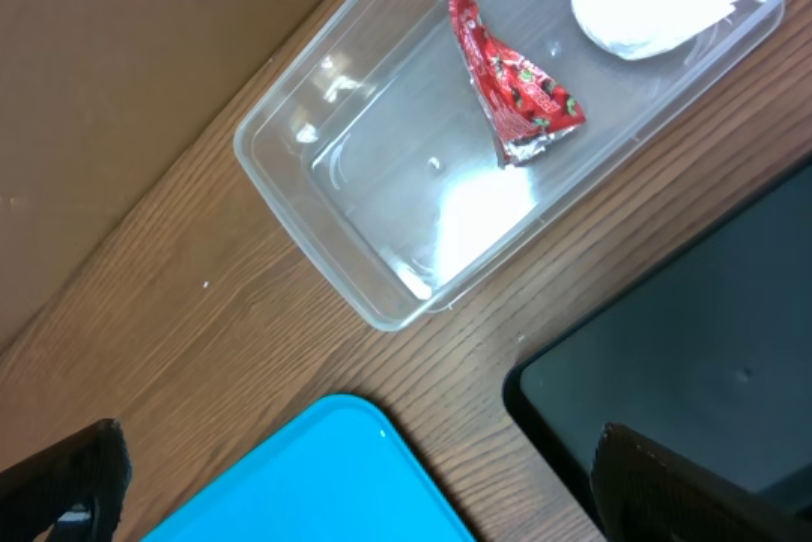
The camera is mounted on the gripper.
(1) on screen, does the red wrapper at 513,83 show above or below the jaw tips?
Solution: above
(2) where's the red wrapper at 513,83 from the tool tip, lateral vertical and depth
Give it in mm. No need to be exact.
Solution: right: 115 mm, up: 46 mm, forward: 321 mm
